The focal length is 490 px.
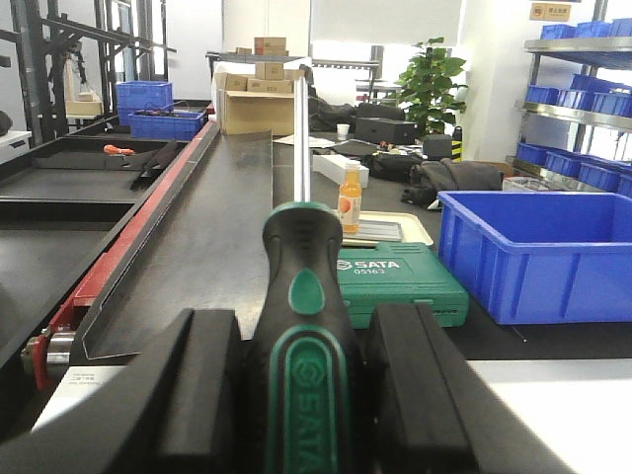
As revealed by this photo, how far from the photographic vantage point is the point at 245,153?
2214 mm

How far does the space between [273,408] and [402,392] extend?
25mm

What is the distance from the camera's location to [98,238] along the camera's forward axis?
1511 mm

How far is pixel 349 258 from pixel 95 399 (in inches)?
37.42

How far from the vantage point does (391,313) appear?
0.345ft

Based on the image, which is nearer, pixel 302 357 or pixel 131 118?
pixel 302 357

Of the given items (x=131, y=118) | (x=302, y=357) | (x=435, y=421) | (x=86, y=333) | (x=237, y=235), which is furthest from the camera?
(x=131, y=118)

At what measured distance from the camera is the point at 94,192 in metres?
1.96

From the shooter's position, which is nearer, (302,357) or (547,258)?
(302,357)

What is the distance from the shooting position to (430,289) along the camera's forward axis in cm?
90.7

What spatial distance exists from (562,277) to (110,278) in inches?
34.36

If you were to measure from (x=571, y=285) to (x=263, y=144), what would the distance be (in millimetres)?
1700

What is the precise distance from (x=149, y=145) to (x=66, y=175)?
58.0 cm

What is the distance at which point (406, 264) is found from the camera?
1005 mm

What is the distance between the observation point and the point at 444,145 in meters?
2.23

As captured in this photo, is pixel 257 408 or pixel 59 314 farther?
pixel 59 314

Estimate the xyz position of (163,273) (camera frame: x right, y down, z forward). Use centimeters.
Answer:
(-30.5, 12.2, 104.6)

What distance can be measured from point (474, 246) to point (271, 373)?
0.98 meters

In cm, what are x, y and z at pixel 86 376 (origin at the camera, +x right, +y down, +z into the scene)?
(-36.0, 26.4, 80.6)

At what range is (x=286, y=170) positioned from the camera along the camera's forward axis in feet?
6.67

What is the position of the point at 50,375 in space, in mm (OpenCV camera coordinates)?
(-437, 274, 841)

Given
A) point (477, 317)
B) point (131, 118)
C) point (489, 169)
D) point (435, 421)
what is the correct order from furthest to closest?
point (131, 118) > point (489, 169) > point (477, 317) > point (435, 421)

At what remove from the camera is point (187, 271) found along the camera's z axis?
1052 millimetres
